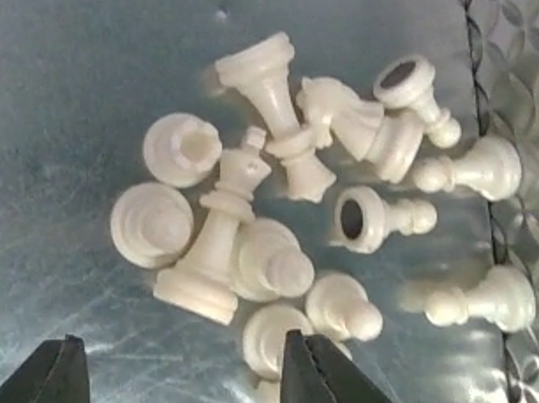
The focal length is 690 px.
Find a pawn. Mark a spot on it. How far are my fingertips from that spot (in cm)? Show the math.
Where the fingertips would meet: pixel (187, 378), depth ~ 9.5 cm
Pawn: pixel (502, 298), depth ~ 16.7 cm
Ahead = object depth - fingertip depth = 16.7 - 9.5 = 7.2 cm
Right of the fingertips ~ 7.7 cm
Down from the fingertips ~ 0.7 cm
Total distance = sqrt(ahead**2 + right**2 + down**2) = sqrt(7.2**2 + 7.7**2 + 0.7**2) = 10.6 cm
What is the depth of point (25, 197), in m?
0.167
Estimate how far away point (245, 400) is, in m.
0.170
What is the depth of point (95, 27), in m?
0.172
